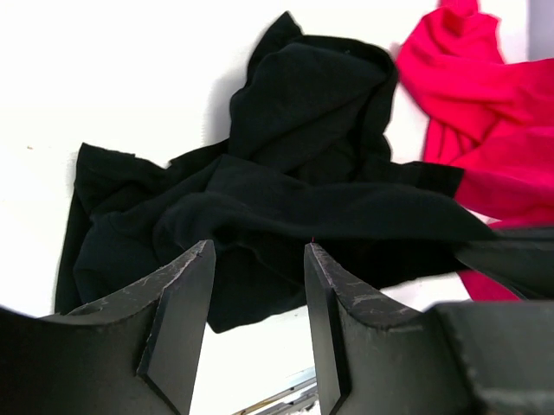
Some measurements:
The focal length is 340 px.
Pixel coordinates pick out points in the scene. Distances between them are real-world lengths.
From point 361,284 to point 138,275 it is 21.1 cm.
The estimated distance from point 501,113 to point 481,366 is 61.0 cm.
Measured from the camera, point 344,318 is 7.0 cm away.
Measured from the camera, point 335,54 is 31.5 cm away.
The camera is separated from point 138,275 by 26.1 cm.
